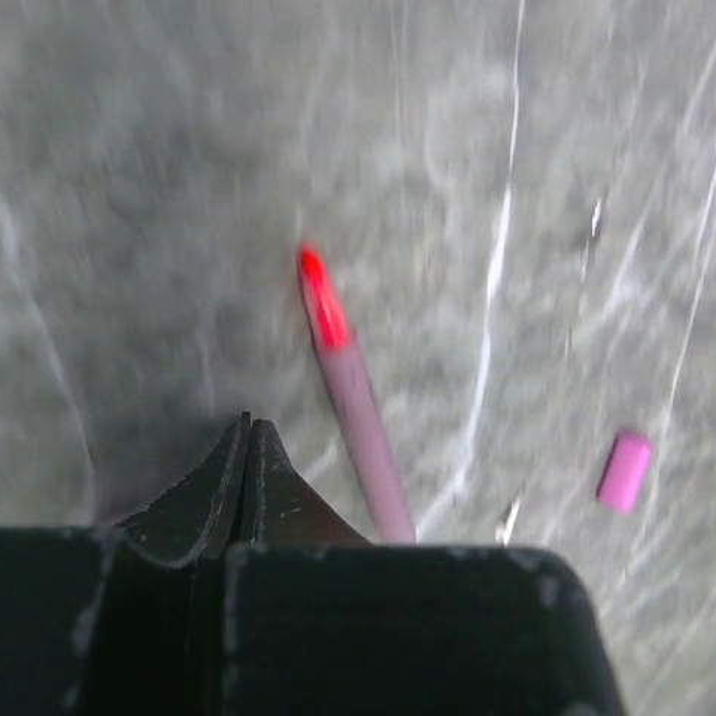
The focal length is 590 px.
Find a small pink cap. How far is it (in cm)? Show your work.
Position in the image: (628, 463)
Opposite edges: (612, 508), (638, 433)
Size in pixels = sqrt((638 - 612)**2 + (508 - 433)**2) = 79 px
Actual size ~ 3.3 cm
Depth = focal length * actual size / size in pixels = 590 * 3.3 / 79 = 24.6 cm
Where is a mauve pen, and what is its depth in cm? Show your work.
Position in the image: (336, 346)
Opposite edges: (333, 401), (372, 389)
Size in pixels = sqrt((372 - 333)**2 + (401 - 389)**2) = 41 px
Actual size ~ 1.1 cm
Depth = focal length * actual size / size in pixels = 590 * 1.1 / 41 = 15.8 cm
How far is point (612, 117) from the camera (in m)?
0.172
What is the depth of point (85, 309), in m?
0.126
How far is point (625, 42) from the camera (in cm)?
16.5
